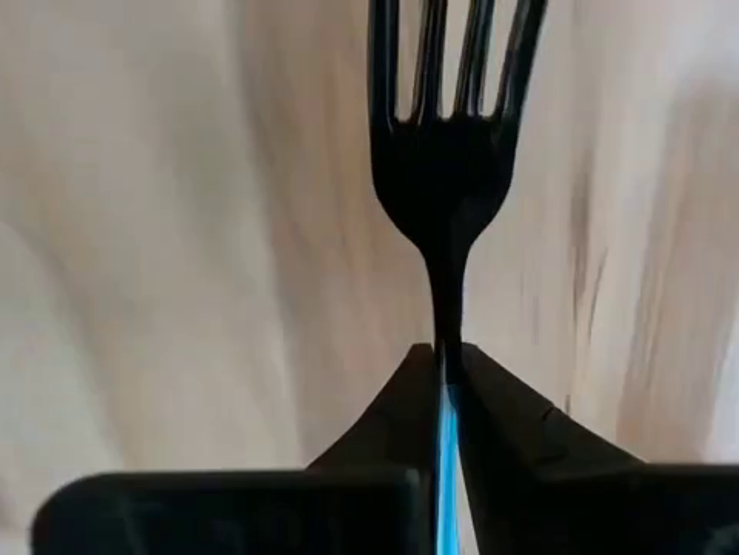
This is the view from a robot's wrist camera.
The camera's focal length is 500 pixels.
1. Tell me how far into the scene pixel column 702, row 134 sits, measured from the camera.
Its depth is about 11cm.
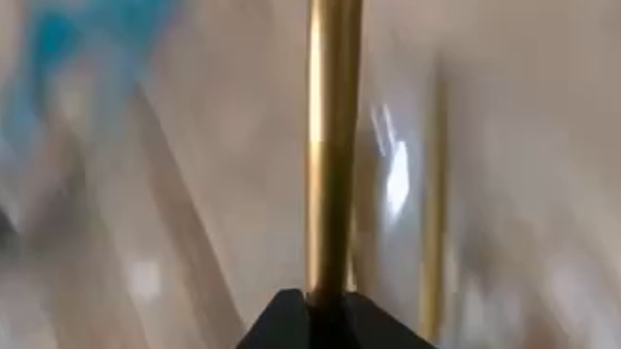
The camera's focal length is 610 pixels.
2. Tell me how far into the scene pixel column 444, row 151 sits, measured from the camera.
Its depth is about 25cm.
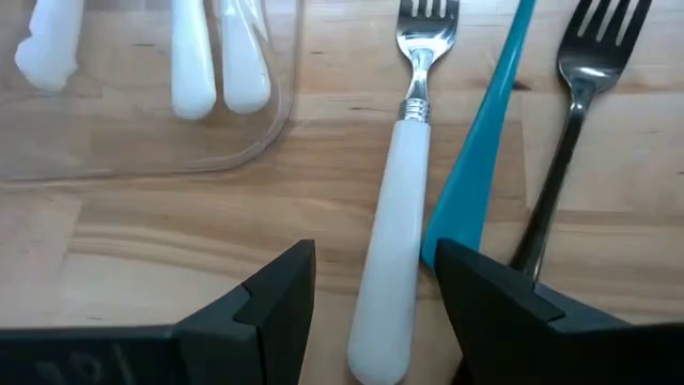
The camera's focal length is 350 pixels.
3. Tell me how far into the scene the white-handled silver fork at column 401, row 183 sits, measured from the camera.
Its depth is about 12cm.
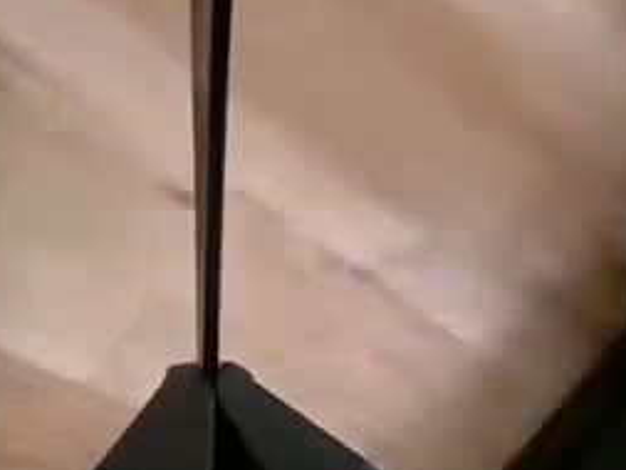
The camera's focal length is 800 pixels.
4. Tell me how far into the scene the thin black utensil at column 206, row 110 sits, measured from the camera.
Its depth is about 13cm.
